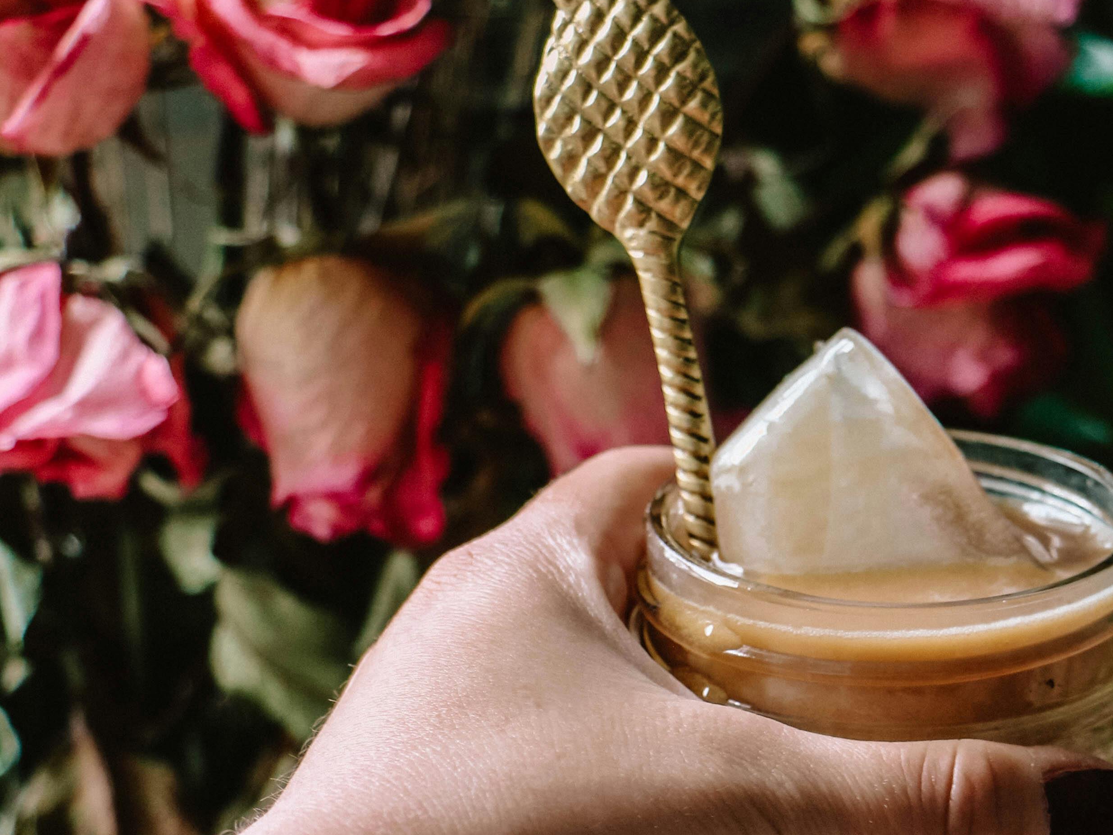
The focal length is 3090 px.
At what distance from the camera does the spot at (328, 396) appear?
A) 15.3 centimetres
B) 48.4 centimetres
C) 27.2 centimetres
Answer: B)
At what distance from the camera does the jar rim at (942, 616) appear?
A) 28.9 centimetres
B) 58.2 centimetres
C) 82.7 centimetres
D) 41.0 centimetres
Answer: D)
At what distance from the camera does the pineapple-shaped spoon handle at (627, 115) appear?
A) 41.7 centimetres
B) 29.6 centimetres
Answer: A)
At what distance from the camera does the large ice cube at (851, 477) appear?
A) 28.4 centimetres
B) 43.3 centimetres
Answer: B)
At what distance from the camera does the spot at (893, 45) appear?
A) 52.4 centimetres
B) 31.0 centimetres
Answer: A)
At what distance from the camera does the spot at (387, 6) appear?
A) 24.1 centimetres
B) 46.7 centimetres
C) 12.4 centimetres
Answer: B)
